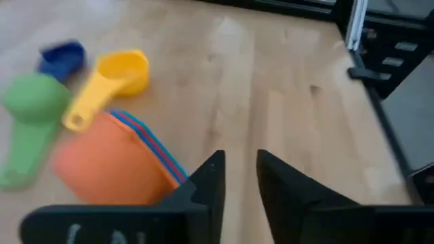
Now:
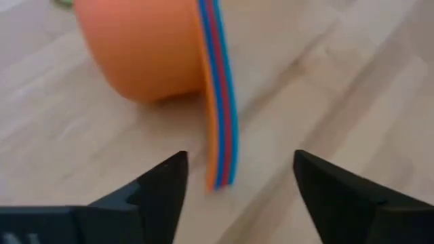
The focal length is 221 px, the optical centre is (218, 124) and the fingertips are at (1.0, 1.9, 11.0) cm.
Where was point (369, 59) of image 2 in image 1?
[249, 106]
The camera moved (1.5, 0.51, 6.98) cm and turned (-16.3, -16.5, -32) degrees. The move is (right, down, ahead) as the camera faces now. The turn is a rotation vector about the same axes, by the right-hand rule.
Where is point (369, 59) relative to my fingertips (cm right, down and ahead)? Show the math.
Same point in image 1: (249, 106)
Lens distortion: small, but the point shifts too little to triangulate reliably
Depth: about 20.0 cm
Right of the camera: about 13.9 cm
Down from the camera: about -6.0 cm
From the fingertips = (right, down, depth) - fingertips = (13.9, -6.0, 20.0) - (1.0, 1.9, 11.0) = (12.9, -7.9, 9.0) cm
Is that point where the fingertips would close? no
